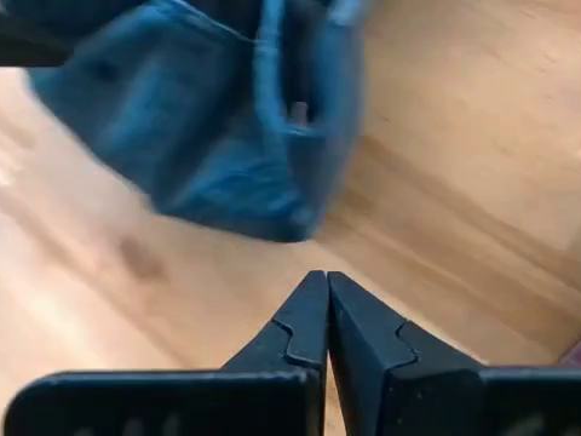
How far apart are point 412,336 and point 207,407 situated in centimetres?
4.3

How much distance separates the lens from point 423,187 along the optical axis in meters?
0.17

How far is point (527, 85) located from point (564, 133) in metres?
0.03

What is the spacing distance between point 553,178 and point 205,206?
0.14 meters

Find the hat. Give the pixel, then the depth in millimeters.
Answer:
[213,133], 173 millimeters

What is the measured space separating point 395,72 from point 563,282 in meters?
0.11

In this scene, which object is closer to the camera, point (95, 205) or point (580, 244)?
point (580, 244)

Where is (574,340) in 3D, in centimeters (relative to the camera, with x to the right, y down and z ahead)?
(11.2, 4.9, 15.3)

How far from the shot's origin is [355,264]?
7.13 inches

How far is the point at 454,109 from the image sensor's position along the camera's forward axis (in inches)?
6.76

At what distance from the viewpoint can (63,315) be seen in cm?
23.3

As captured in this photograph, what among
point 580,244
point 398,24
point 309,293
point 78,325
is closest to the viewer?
point 309,293

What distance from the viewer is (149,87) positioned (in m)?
0.17

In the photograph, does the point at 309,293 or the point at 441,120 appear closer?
the point at 309,293

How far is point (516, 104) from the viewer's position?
0.538 ft

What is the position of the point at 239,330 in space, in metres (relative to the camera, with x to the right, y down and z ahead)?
(-0.026, 0.056, 0.197)

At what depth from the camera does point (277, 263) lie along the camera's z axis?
193 millimetres

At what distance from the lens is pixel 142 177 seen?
0.17m
